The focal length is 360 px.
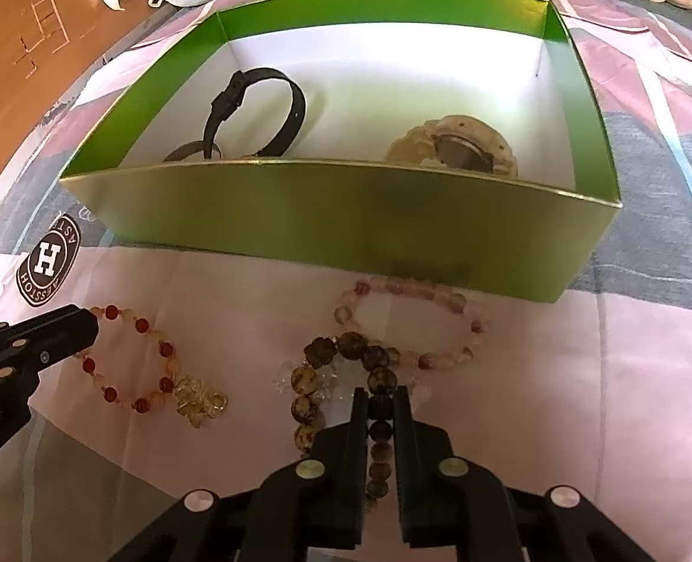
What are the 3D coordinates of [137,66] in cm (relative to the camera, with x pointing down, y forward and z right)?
(-33.8, 42.3, -33.2)

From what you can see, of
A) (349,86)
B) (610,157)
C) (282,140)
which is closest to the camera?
(610,157)

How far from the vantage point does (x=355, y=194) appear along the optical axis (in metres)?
0.119

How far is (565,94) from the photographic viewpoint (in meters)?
0.144

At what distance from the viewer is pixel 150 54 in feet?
1.421

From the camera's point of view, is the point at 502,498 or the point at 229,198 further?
the point at 229,198

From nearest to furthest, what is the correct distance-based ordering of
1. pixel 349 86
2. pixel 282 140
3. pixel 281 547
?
pixel 281 547, pixel 282 140, pixel 349 86

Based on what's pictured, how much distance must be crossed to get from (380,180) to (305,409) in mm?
91

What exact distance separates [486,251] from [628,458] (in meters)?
0.111

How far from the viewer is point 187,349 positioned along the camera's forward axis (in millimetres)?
171

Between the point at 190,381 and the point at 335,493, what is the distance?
4.67 inches

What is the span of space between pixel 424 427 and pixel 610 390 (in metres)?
0.097

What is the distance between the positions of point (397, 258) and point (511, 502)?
0.354ft

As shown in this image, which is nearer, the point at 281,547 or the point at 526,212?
the point at 281,547

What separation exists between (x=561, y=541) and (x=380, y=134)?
222 mm

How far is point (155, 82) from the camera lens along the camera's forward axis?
0.698ft

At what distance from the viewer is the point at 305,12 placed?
0.757 ft

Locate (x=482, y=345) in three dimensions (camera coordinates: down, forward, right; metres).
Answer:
(0.027, 0.143, 0.057)

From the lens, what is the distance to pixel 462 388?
0.137 metres

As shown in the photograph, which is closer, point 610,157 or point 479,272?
point 610,157

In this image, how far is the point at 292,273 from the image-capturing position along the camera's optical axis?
179mm

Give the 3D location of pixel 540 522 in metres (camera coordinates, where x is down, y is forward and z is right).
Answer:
(0.051, 0.056, 0.040)

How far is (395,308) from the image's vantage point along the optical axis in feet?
0.524
